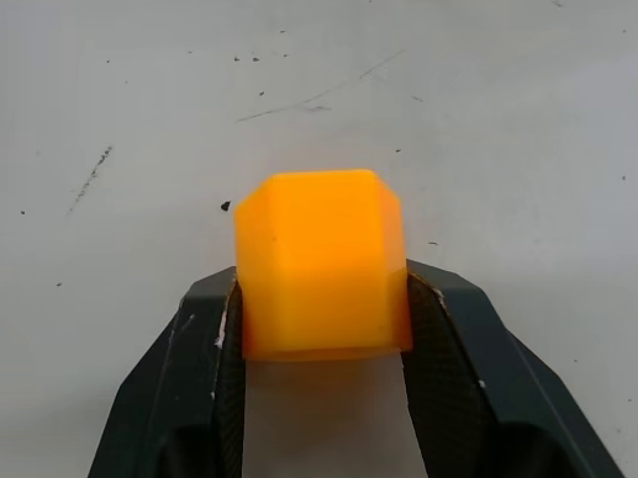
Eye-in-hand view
Input: Hey, how wide's the yellow-orange block near (317, 234)? In mm, please. Tell me briefly.
Output: I'd estimate 30 millimeters.
Input: Camera distance of the yellow-orange block near (317, 234)? In mm, please. Tell me briefly.
Output: Roughly 81 millimeters.
